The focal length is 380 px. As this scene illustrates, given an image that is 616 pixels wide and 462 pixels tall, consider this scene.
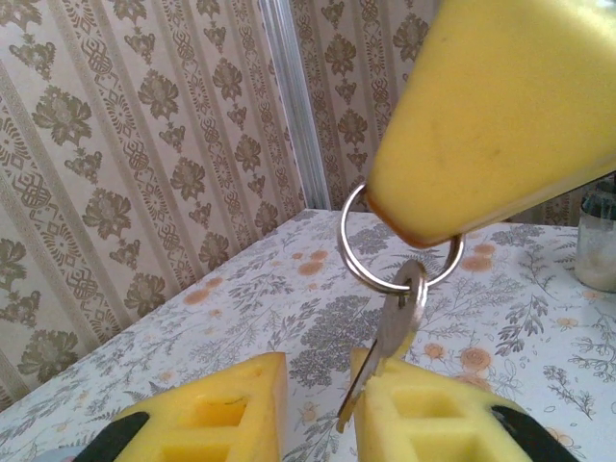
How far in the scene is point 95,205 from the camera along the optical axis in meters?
0.510

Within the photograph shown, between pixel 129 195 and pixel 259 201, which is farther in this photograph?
pixel 259 201

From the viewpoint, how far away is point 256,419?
6.2 centimetres

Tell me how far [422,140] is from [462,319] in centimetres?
40.2

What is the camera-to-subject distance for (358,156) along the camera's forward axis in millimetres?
768

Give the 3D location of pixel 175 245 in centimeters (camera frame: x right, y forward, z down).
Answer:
(-22.1, 61.1, 2.3)

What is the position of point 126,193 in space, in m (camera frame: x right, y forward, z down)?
(-0.269, 0.542, -0.055)

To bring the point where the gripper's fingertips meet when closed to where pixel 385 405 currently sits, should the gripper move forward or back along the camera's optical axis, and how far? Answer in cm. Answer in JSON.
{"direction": "back", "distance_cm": 2.8}

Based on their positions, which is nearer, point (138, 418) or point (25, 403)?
point (138, 418)

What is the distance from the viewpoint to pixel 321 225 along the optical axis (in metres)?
0.733

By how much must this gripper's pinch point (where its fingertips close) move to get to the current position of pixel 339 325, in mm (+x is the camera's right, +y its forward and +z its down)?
(32, 353, 78)

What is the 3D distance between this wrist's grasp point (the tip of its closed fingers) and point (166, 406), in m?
0.039

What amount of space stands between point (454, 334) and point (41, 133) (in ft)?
1.759

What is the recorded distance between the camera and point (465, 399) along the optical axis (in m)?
0.065

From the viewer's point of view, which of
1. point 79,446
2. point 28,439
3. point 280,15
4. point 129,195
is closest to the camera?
point 79,446

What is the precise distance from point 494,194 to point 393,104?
67.3 centimetres

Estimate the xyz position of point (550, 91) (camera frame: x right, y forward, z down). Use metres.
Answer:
(0.028, 0.043, -0.016)

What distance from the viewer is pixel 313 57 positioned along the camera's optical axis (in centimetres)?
72.8

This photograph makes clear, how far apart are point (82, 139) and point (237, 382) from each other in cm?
52.8

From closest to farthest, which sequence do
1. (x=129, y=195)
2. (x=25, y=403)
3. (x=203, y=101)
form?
(x=25, y=403) → (x=129, y=195) → (x=203, y=101)

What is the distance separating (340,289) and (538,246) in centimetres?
27.6

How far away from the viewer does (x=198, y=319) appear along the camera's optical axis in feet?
1.711

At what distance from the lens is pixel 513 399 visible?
0.310 m

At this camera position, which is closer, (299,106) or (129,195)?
(129,195)

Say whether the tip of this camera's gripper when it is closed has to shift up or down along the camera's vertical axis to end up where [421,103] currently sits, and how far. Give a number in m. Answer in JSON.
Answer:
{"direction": "up", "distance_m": 0.052}

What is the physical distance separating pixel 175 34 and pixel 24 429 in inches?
22.01

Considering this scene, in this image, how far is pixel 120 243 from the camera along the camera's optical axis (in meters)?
0.541
